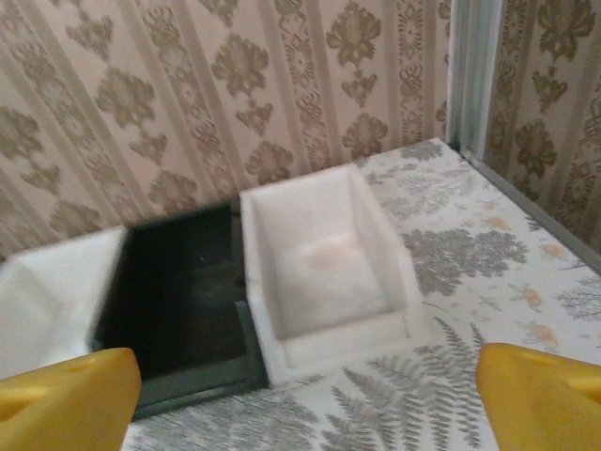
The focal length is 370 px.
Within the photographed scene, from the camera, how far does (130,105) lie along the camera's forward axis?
43.7 centimetres

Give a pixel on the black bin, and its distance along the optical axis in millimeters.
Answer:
(174, 291), 395 millimeters

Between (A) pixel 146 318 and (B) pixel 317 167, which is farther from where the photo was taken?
(B) pixel 317 167

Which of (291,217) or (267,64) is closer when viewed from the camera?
(291,217)

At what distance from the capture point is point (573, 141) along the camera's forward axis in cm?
36.6

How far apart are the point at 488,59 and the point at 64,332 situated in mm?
576

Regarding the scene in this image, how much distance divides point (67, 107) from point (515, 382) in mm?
501

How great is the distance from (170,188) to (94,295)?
0.174 meters

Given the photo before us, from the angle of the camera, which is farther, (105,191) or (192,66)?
(105,191)

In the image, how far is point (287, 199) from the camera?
0.374 meters

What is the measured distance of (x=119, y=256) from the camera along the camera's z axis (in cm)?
34.2

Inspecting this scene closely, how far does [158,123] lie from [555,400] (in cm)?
47.7

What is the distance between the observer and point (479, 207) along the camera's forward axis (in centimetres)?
40.2

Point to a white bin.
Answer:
[323,272]

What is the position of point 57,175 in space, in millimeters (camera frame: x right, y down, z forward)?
(-316, -64, 467)

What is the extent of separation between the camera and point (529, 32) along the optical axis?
382 millimetres

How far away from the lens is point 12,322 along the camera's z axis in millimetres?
349

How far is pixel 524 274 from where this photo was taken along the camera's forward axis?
325 mm

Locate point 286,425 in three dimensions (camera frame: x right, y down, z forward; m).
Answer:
(-0.012, 0.147, 0.268)
